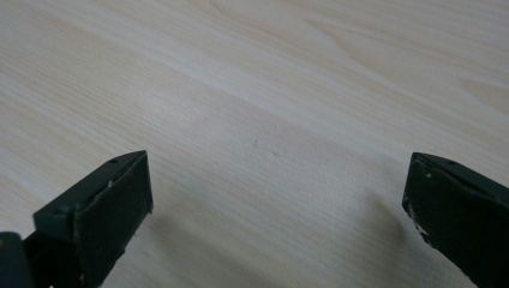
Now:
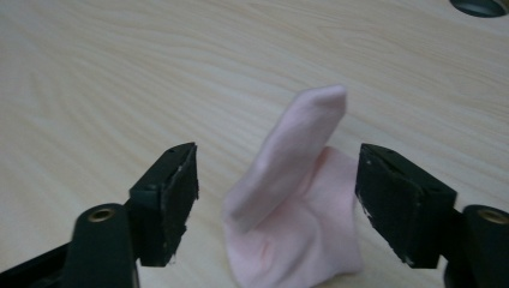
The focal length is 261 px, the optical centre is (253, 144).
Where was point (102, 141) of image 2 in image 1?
out of view
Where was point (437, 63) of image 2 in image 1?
out of view
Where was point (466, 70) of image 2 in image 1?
out of view
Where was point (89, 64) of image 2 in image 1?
out of view
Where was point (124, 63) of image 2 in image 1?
out of view
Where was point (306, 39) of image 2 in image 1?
out of view
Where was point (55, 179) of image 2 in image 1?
out of view
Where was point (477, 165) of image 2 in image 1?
out of view
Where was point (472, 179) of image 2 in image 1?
out of view
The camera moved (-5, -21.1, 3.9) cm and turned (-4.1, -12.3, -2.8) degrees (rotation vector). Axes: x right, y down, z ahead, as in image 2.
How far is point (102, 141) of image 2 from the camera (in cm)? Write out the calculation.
In image 1: out of view, so can't triangulate
Depth ≈ 20.8 cm
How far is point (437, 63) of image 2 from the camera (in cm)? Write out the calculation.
In image 1: out of view, so can't triangulate
Depth ≈ 18.7 cm
